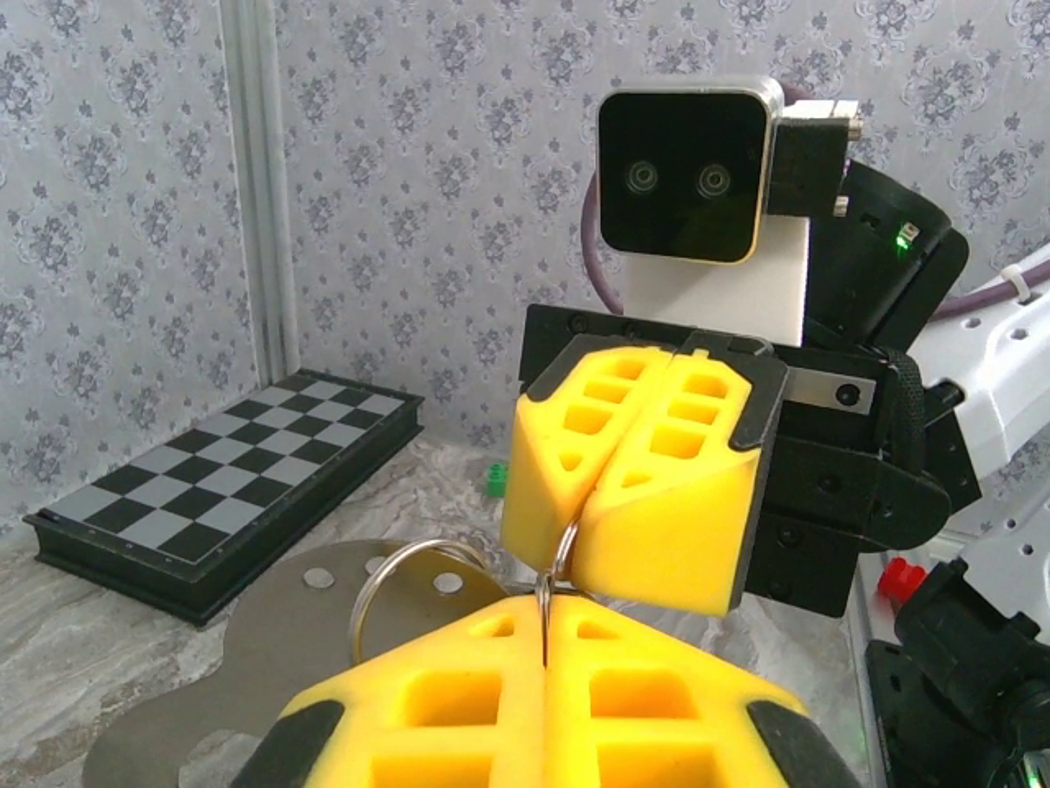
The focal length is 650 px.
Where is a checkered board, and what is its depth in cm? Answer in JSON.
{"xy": [176, 529], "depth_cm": 52.7}
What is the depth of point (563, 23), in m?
0.629
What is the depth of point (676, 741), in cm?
5.8
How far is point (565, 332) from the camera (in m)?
0.185
